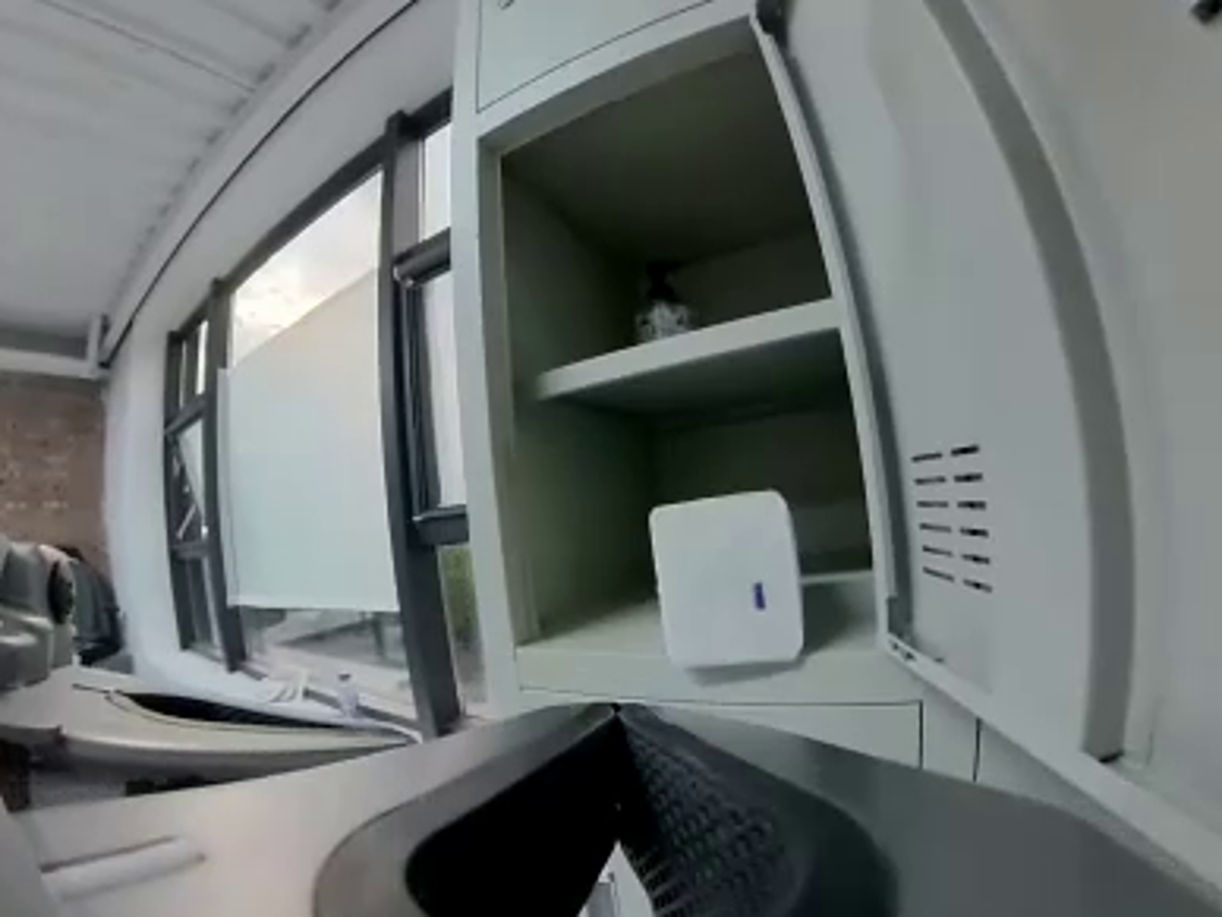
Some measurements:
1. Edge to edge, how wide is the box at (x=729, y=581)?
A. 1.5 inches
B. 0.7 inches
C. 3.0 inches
C. 3.0 inches
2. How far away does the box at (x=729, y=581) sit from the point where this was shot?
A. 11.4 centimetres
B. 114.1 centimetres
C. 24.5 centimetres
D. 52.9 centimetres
C. 24.5 centimetres
